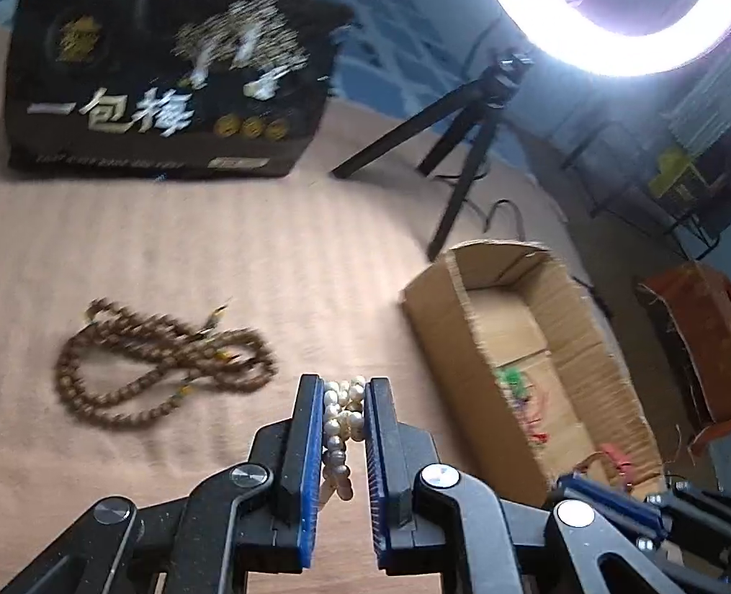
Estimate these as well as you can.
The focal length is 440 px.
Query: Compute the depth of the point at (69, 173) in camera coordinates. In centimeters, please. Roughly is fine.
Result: 25 centimeters
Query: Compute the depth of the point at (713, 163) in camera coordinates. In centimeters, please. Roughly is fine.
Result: 181 centimeters
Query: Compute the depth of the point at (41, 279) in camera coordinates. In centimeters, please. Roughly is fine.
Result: 21 centimeters
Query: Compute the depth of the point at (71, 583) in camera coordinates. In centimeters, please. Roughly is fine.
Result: 5 centimeters
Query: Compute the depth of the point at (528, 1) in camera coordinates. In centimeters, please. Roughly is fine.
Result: 25 centimeters
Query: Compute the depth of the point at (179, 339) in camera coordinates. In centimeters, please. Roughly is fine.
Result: 23 centimeters
